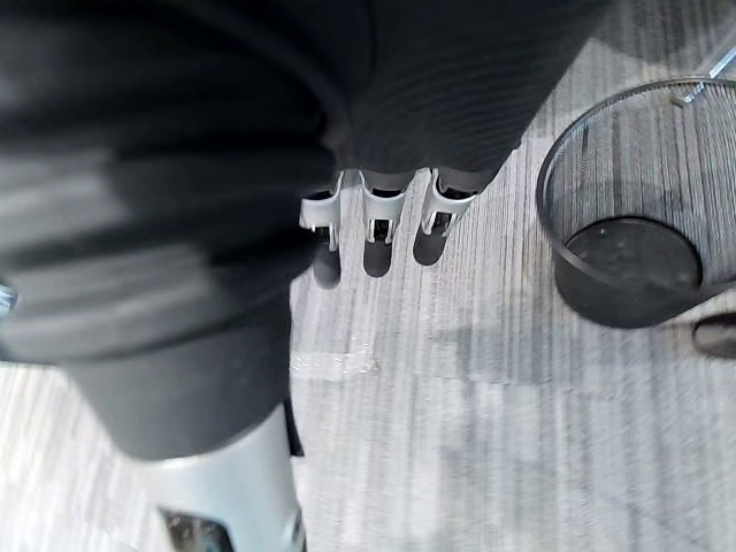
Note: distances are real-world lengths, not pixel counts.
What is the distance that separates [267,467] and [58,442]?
1393 mm

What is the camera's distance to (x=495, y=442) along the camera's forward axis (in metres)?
0.496

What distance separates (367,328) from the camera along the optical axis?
0.629 metres

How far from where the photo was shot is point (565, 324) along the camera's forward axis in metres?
0.494

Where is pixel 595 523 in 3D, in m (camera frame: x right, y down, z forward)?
(0.294, 0.290, 0.425)

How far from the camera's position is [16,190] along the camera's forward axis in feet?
0.134

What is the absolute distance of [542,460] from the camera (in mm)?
466

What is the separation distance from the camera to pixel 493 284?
1.806ft

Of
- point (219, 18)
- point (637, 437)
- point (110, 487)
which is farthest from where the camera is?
point (110, 487)

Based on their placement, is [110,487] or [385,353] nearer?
[385,353]

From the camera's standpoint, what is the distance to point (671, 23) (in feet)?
1.705

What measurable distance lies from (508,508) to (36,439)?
1.428 m

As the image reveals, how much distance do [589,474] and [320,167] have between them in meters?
0.548

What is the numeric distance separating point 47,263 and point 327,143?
0.150 ft

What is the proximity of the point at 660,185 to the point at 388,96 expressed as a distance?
23.53 inches

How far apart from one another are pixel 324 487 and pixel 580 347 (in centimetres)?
46.1

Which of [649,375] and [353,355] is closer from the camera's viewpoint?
[649,375]

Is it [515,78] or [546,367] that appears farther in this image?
[546,367]

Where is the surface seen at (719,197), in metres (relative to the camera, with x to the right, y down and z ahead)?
(0.469, -0.122, 0.440)

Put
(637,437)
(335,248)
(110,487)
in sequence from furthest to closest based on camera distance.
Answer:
(110,487), (637,437), (335,248)

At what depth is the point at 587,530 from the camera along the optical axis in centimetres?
42.7

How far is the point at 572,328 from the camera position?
0.490 metres

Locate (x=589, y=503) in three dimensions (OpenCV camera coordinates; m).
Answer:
(0.291, 0.268, 0.433)
